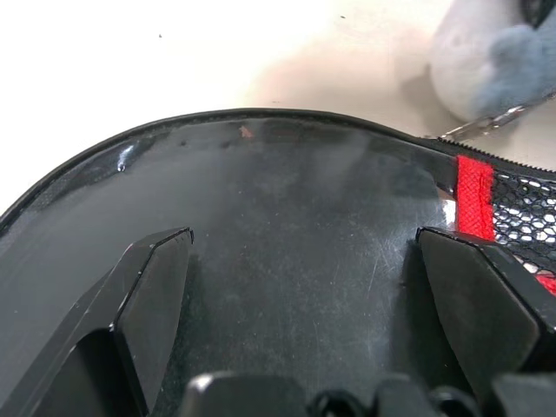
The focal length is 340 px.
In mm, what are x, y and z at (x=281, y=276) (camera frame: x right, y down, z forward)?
(1, 20, 103)

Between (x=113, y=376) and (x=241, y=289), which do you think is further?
(x=241, y=289)

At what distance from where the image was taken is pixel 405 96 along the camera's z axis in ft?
0.543

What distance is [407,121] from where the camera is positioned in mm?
155

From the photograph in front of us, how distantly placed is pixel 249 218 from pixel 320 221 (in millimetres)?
23

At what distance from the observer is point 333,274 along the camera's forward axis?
10.3 centimetres

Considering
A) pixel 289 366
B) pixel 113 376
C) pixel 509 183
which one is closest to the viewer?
pixel 113 376

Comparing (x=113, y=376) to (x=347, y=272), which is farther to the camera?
(x=347, y=272)

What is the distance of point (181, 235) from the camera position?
0.095 meters

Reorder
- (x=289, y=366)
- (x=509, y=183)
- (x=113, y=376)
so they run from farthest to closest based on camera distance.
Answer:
(x=509, y=183)
(x=289, y=366)
(x=113, y=376)

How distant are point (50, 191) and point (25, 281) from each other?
32 millimetres

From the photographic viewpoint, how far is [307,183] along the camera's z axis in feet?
0.397

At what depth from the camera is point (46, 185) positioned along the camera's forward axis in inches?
4.63

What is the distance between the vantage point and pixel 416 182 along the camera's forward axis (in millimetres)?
119

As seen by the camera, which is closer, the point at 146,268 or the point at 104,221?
the point at 146,268

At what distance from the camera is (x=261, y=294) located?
0.328 ft

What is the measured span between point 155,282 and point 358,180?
0.077m

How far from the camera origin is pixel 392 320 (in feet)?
0.312

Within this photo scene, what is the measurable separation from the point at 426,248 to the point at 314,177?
0.045m

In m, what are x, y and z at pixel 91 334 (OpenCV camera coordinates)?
(-0.031, 0.021, 0.057)

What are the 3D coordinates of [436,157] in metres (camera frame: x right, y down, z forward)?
(0.057, -0.019, 0.123)

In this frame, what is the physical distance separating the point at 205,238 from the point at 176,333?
0.031 m

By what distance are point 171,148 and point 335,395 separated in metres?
0.102
